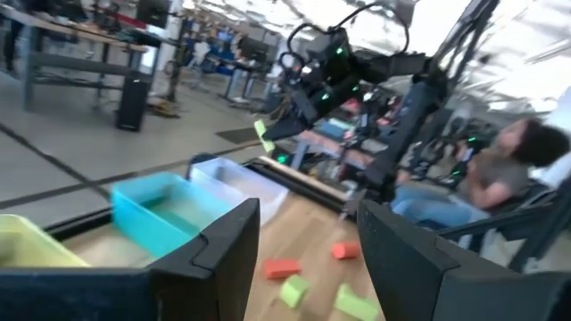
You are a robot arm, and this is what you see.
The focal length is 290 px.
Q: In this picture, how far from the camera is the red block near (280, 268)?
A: About 469 mm.
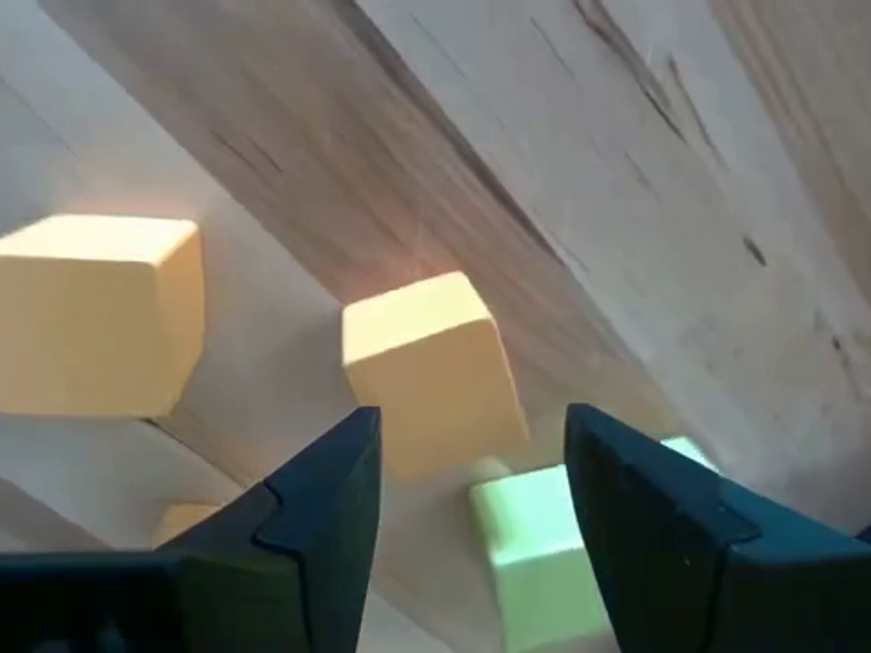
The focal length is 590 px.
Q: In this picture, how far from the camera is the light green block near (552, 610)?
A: About 136 mm.
